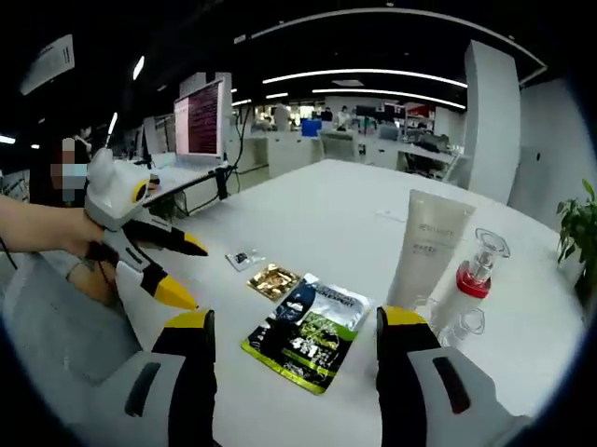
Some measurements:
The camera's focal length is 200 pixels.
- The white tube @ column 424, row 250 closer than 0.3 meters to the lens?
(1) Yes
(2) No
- 1
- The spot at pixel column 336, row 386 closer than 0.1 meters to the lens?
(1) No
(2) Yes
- 1
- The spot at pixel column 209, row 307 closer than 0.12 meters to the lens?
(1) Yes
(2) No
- 2
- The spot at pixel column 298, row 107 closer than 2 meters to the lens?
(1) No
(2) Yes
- 1
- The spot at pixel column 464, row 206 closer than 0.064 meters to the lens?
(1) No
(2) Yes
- 1
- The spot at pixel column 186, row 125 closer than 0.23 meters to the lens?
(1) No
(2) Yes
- 1
